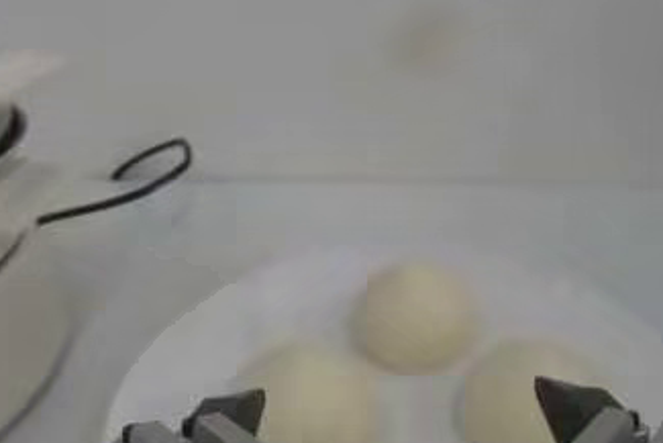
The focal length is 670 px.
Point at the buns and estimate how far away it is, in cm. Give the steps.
Pixel: (415, 313)
Edges: (361, 292), (470, 346)
Span in the image = √((470 − 361)² + (346 − 292)²) = 122 px
Actual span ≈ 8.3 cm
Distance from the camera = focal length × actual span / span in the image = 670 × 8.3 / 122 = 45.6 cm
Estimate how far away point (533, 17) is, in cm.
59.7
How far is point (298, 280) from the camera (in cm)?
48.9
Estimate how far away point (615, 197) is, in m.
0.664
